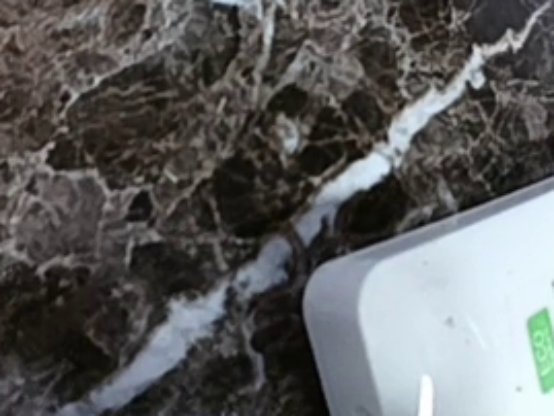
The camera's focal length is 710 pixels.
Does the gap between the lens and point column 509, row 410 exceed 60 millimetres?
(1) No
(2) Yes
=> 2
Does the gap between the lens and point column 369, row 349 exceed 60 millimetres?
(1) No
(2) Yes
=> 2
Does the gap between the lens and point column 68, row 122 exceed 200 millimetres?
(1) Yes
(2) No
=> 2
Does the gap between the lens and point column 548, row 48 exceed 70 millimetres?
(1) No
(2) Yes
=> 2
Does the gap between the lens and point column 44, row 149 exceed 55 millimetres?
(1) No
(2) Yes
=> 2
